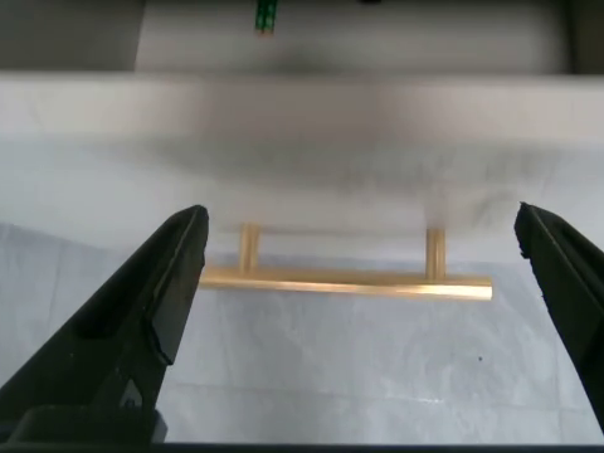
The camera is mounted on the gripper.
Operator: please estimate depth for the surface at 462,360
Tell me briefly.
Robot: Roughly 620 millimeters.
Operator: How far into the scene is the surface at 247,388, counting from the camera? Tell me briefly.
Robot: I'd estimate 680 millimeters.
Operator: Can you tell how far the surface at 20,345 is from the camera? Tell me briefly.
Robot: It's roughly 756 millimeters from the lens.
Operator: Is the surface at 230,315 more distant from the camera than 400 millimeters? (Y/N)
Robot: Y.
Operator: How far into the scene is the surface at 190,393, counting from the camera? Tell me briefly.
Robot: Approximately 695 millimeters.
